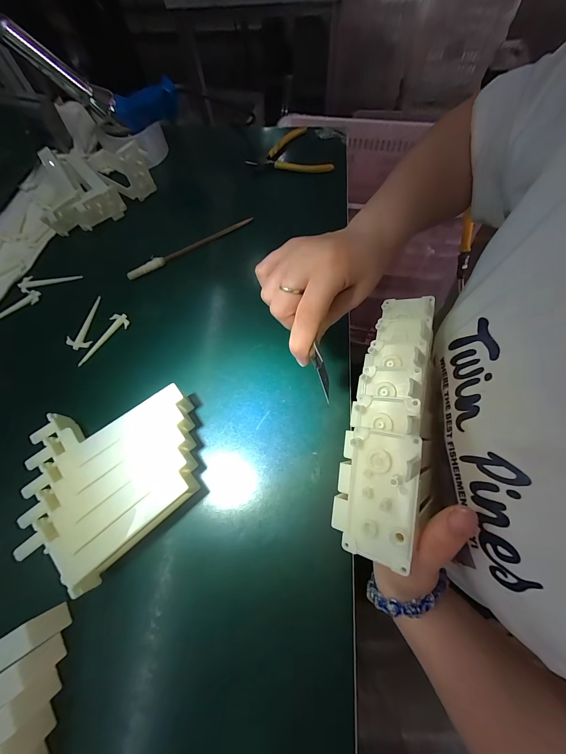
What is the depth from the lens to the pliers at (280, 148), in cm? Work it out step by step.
Opposite edges: (245, 163), (333, 163)
Physical size across the line of sight ≈ 15.8 cm
Apparent size = 333 − 245 = 88 px
Focal length ≈ 290 px
Distance = focal length × physical size / apparent size = 290 × 15.8 / 88 = 52.1 cm
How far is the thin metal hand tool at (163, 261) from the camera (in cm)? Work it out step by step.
Opposite edges: (128, 279), (252, 217)
Physical size across the line of sight ≈ 21.5 cm
Apparent size = √((252 − 128)² + (279 − 217)²) = 139 px
Distance = focal length × physical size / apparent size = 290 × 21.5 / 139 = 44.9 cm
